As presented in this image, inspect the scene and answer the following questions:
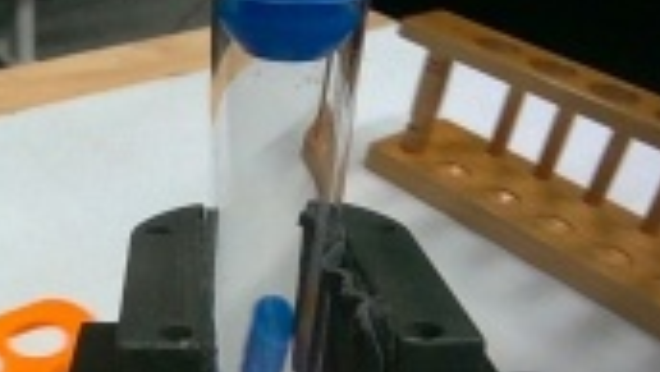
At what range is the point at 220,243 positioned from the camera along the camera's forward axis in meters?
0.08

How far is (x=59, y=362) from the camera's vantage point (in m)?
0.23

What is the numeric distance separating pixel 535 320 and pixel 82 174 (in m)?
0.23

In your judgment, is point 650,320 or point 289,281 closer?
point 289,281

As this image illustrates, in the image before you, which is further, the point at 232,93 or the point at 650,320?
the point at 650,320

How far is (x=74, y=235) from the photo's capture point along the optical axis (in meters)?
0.37

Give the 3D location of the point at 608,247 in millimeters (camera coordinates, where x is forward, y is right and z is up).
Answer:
(422, 129, -30)

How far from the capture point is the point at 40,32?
2117 millimetres

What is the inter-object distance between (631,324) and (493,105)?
0.22 metres

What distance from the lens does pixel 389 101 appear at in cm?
56.3

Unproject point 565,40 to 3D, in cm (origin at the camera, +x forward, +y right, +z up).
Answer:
(121.4, 30.9, 19.4)

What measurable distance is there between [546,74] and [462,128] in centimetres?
10.3

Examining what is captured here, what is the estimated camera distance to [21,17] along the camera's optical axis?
1.81m

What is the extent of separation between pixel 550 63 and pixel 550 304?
113mm

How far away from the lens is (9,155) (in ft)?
1.37

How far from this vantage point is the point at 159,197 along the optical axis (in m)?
0.41
